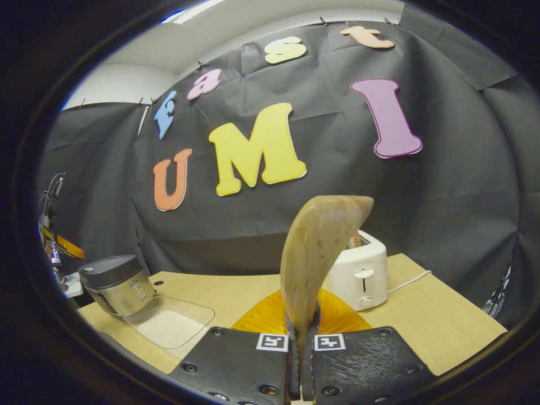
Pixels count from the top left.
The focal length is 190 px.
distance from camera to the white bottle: Not in the image.
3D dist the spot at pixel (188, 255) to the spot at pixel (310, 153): 27.9in.
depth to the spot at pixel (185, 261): 30.9in.
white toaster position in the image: (361, 272)
